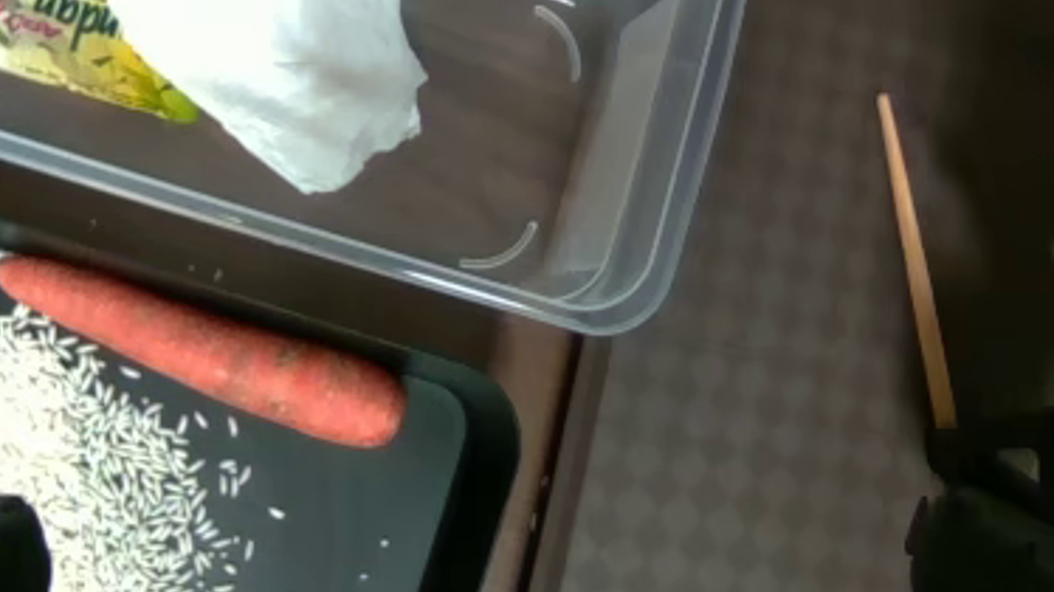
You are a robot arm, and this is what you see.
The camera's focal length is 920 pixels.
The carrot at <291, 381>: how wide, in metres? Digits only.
0.022
